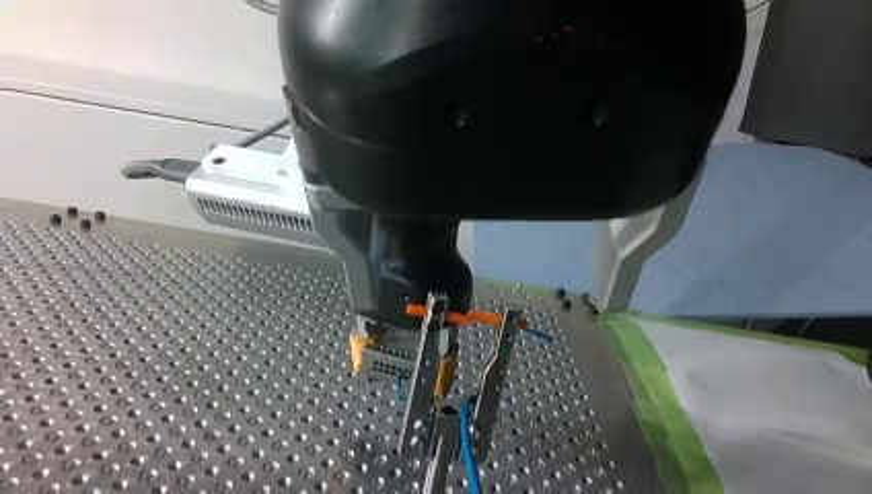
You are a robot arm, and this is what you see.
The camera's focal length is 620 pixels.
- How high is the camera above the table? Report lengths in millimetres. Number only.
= 245
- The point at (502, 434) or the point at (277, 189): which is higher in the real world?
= point at (277, 189)
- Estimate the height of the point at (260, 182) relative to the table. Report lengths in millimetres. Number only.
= 172
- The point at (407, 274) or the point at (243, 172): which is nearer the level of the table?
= point at (407, 274)
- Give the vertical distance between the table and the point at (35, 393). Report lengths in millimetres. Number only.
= 0
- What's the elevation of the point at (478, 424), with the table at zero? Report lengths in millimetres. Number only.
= 120
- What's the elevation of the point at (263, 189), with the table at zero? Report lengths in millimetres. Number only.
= 170
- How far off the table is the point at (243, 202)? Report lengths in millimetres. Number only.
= 163
